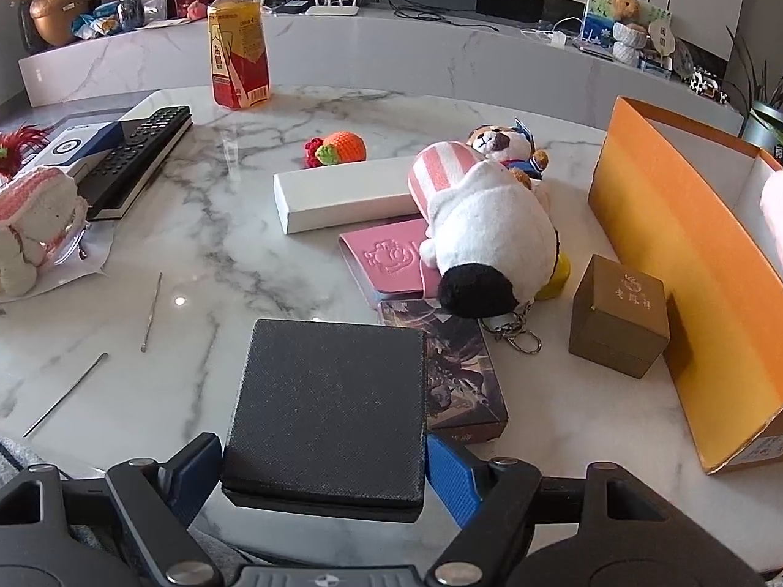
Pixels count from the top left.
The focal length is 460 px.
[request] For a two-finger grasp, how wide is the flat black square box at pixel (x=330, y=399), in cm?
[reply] 6.0 cm, roughly.
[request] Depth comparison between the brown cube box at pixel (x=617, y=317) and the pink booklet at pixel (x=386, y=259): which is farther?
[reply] The pink booklet, by depth.
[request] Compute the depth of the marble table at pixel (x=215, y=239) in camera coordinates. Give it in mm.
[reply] Roughly 344 mm.
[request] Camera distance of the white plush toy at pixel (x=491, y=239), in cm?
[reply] Somewhere near 22.4 cm.
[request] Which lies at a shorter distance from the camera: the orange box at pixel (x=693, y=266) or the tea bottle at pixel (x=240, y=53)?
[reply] the orange box
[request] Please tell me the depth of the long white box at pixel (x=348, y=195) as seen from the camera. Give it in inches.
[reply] That's 13.0 in.
